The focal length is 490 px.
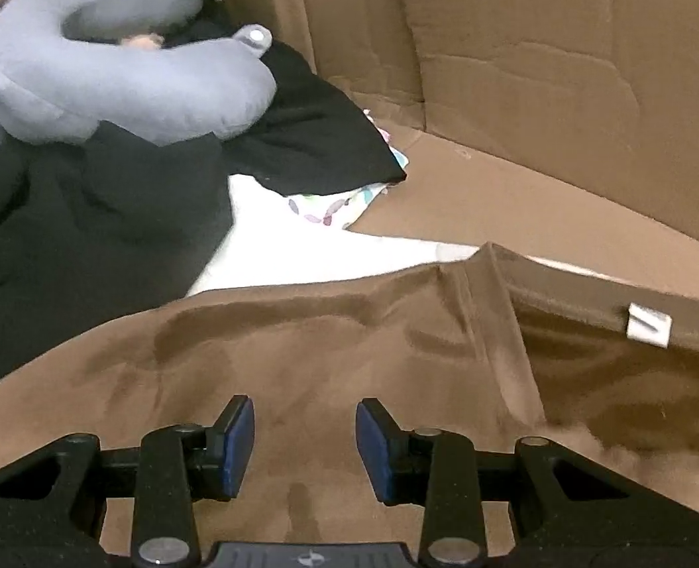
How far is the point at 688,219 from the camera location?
0.30 m

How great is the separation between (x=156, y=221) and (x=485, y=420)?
0.22 metres

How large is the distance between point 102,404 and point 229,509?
98 mm

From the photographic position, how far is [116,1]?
1.323ft

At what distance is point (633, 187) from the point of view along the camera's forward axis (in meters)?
0.33

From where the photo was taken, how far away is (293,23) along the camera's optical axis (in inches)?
17.70

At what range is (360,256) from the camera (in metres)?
0.32

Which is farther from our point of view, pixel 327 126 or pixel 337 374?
pixel 327 126

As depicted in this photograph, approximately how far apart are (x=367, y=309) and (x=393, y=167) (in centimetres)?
17.8

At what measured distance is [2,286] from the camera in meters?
0.31

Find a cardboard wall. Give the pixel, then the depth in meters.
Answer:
[584,61], 0.295 meters

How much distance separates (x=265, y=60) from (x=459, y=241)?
0.833 feet

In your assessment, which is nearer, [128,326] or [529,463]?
[529,463]

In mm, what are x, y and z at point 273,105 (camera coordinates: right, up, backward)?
(-66, 160, -416)

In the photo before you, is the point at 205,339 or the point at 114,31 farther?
the point at 114,31

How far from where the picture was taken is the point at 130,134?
0.30 meters

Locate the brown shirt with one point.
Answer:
[319,346]

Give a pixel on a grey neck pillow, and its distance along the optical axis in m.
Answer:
[120, 67], 0.303 m

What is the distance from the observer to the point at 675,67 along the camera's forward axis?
0.25 meters

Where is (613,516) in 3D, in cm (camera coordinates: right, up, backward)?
(4.1, -3.5, -6.2)
